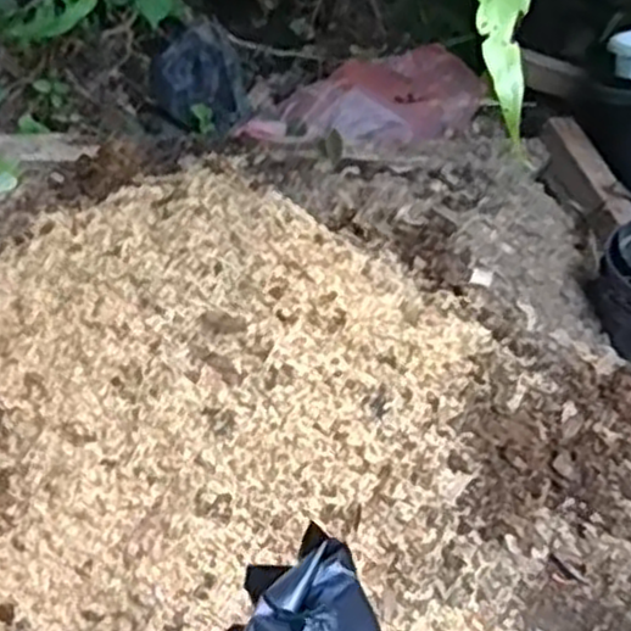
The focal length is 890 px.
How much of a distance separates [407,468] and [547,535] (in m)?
0.166

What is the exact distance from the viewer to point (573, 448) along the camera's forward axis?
1.020 metres

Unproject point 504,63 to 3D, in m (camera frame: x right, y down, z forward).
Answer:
(0.111, -0.146, 0.539)

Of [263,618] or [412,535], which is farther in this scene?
[412,535]

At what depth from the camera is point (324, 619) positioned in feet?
1.297

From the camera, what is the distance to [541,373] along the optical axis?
1057 mm

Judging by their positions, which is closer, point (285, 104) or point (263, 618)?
point (263, 618)

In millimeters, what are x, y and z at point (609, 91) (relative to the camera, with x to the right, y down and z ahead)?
(416, -314, 1303)

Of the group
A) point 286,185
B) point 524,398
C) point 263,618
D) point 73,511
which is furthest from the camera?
point 286,185

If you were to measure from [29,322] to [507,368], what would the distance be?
528 mm

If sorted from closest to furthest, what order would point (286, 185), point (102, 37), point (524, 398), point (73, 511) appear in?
1. point (73, 511)
2. point (524, 398)
3. point (286, 185)
4. point (102, 37)

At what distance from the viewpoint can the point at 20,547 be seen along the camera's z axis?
2.616 feet

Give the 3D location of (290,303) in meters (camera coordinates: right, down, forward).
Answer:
(-0.024, -0.011, 0.873)

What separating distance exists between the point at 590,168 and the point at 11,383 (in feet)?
2.848

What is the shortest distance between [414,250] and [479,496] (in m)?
0.320

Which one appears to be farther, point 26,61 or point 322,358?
point 26,61

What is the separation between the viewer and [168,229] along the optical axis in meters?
0.842

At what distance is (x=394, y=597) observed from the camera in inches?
33.56

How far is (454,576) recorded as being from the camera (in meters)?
0.878

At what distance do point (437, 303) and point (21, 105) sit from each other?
2.243 feet

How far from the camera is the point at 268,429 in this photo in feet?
2.679

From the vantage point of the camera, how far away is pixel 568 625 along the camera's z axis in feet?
2.835

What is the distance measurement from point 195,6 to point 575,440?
3.126 ft
